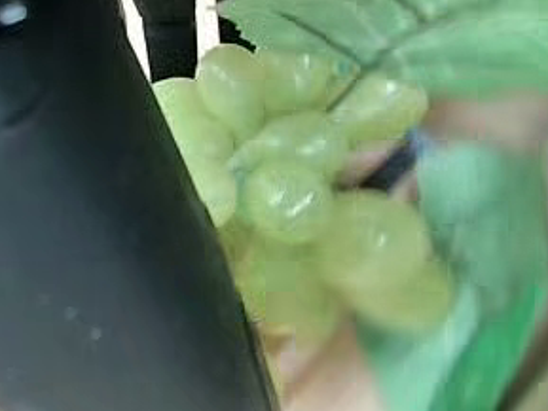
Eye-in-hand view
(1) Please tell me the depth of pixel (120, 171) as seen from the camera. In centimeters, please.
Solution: The depth is 5.3 cm.
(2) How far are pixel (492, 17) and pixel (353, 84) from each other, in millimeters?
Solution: That's roughly 29 mm.
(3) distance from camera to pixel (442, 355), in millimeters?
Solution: Looks like 158 mm.
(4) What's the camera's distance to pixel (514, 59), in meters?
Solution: Close to 0.102 m.
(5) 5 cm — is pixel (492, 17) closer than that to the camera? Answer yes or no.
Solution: no
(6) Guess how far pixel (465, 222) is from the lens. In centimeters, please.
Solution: Depth: 16.3 cm.
